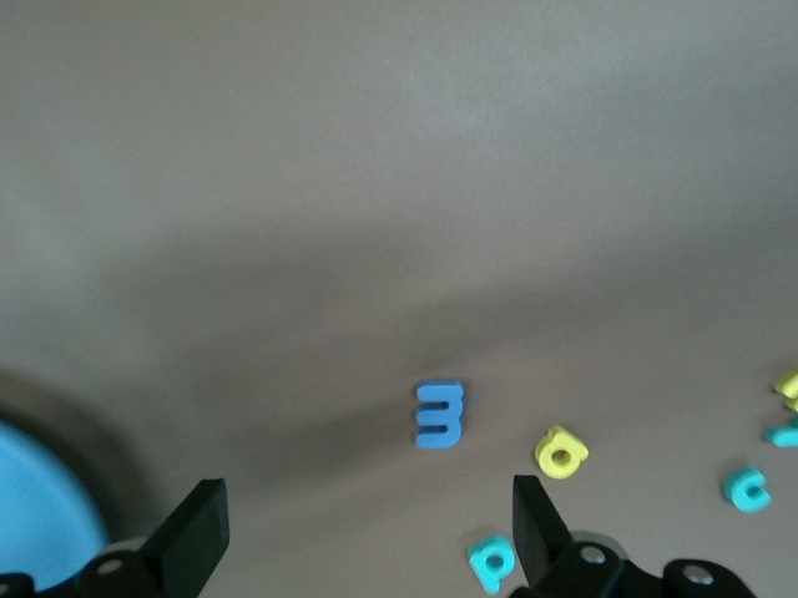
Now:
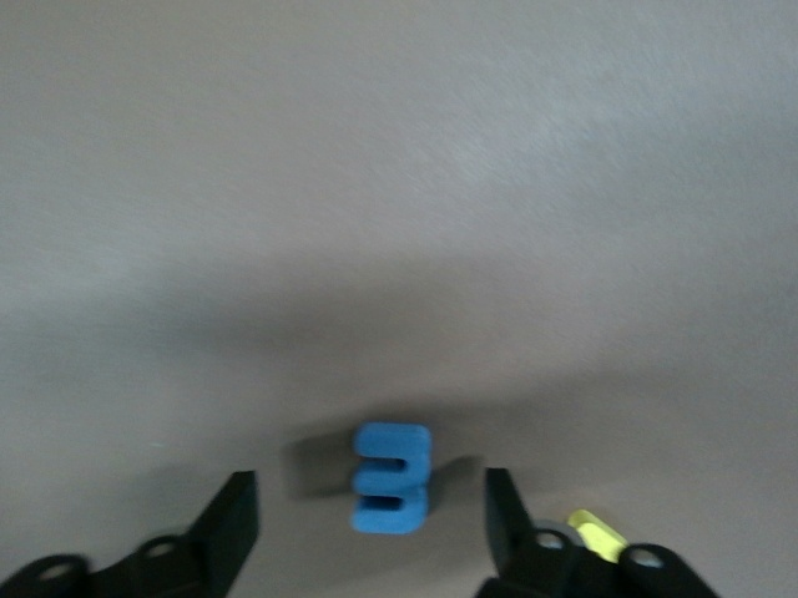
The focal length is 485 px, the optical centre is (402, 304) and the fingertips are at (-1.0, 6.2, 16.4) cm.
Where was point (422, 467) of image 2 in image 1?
[459, 406]
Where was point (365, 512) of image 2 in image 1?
[425, 435]
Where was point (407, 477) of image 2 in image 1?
[449, 413]
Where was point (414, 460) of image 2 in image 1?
[454, 402]
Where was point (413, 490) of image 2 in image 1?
[453, 420]
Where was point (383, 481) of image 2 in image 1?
[435, 416]
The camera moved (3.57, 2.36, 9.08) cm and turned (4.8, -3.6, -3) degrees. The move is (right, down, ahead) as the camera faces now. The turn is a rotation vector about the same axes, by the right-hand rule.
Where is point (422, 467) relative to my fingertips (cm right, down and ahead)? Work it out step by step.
Match in image 1: (459, 406)
Lens distortion: small
Corrected for the turn = (459, 406) rotated by (-4.8, 3.6, 3) degrees = (485, 454)
Parallax in x = 485 - 422 = 63 px
Pixels from centre = 485 - 402 = 83 px
Depth = (focal length × move right - pixels from centre × move ahead) / parallax = (485 × 3.57 - 83 × 9.08) / 63 = (1731.45 - 753.64) / 63 = 977.81 / 63 = 15.5 cm
Right of the camera = (x - centre x) × depth / focal length = (422 - 402) × 15.5 / 485 = 0.6 cm
Down from the camera = (y - centre y) × depth / focal length = (467 - 304) × 15.5 / 485 = 5.2 cm
From the fingertips = (right, down, depth) - fingertips = (0.6, 5.2, 15.5) - (-1.0, 6.2, 16.4) = (1.6, -1.0, -0.9) cm
Would the fingertips close on that exact spot? maybe
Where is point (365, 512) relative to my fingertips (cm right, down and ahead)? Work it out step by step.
Match in image 1: (425, 435)
Lens distortion: small
Corrected for the turn = (425, 435) rotated by (-4.8, 3.6, 3) degrees = (449, 482)
Parallax in x = 449 - 365 = 84 px
Pixels from centre = 449 - 402 = 47 px
Depth = (focal length × move right - pixels from centre × move ahead) / parallax = (485 × 3.57 - 47 × 9.08) / 84 = (1731.45 - 426.76) / 84 = 1304.69 / 84 = 15.5 cm
Right of the camera = (x - centre x) × depth / focal length = (365 - 402) × 15.5 / 485 = -1.2 cm
Down from the camera = (y - centre y) × depth / focal length = (512 - 304) × 15.5 / 485 = 6.6 cm
From the fingertips = (right, down, depth) - fingertips = (-1.2, 6.6, 15.5) - (-1.0, 6.2, 16.4) = (-0.2, 0.4, -0.9) cm
Would the fingertips close on that exact spot? yes
